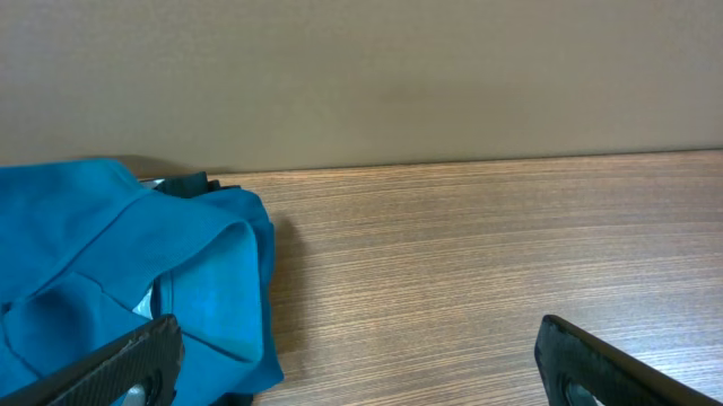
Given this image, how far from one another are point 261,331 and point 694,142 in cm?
57.0

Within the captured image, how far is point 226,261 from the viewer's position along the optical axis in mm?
278

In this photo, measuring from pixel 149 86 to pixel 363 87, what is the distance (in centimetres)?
17.4

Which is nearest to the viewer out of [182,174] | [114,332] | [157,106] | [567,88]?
[114,332]

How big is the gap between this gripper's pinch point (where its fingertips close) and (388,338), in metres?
0.263

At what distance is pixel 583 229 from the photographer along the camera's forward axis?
16.18 inches

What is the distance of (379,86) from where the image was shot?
320mm

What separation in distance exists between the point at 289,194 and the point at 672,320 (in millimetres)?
416

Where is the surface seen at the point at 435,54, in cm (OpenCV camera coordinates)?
(5.9, -12.1, 29.6)

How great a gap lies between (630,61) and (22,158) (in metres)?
0.579

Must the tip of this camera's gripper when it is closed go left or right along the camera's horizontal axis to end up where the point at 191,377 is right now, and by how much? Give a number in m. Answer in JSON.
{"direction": "left", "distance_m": 0.112}

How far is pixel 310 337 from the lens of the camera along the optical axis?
33.7cm

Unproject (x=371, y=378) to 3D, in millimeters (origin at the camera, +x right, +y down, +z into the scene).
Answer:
(8, 154, 323)

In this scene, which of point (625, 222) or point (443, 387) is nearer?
point (443, 387)

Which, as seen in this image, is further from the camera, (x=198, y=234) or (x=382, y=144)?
(x=382, y=144)

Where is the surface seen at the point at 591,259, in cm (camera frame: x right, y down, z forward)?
(24.7, 6.0, 39.2)

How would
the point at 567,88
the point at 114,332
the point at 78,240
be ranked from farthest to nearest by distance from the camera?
1. the point at 567,88
2. the point at 78,240
3. the point at 114,332

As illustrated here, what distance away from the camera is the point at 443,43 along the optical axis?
0.286 m

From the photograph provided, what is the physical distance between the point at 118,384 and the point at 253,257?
0.217 m

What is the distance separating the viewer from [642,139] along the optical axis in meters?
0.448

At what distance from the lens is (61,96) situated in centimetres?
29.0

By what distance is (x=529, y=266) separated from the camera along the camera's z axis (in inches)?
15.13

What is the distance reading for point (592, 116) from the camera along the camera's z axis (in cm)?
39.5

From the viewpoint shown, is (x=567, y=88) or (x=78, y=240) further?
(x=567, y=88)

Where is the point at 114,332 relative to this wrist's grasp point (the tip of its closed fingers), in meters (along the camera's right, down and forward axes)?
(-0.169, 0.054, 0.153)

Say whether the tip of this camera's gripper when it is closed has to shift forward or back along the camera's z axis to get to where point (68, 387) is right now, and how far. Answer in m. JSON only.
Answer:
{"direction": "back", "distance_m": 0.035}

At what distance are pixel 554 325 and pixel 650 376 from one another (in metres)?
0.025
